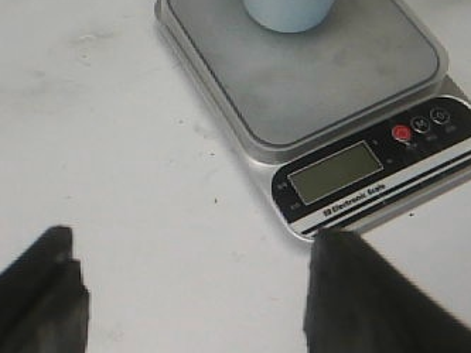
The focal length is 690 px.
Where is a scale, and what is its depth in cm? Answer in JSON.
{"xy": [347, 117], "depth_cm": 40.7}
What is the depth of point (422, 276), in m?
0.39
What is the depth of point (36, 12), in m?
0.49
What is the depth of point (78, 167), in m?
0.42
